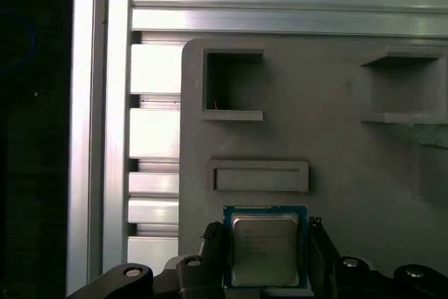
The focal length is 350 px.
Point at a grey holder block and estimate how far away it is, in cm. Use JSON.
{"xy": [408, 77], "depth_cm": 20.1}
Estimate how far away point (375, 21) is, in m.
0.217
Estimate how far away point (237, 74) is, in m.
0.209
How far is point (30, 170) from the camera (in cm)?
105.8
